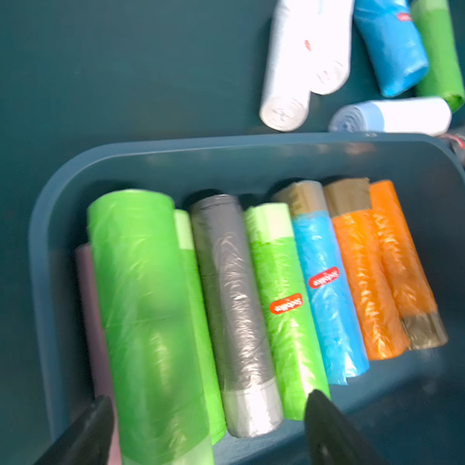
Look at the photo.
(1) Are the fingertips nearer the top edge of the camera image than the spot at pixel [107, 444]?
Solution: Yes.
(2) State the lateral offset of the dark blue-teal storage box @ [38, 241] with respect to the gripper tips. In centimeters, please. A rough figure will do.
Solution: 8 centimeters left.
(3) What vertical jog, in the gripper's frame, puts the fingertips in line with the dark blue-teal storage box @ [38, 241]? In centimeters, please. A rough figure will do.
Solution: 4 centimeters up.
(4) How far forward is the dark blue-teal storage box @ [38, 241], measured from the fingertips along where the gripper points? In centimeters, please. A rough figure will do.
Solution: 5 centimeters.
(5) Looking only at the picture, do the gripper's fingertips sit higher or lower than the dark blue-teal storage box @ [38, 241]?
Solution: Lower.
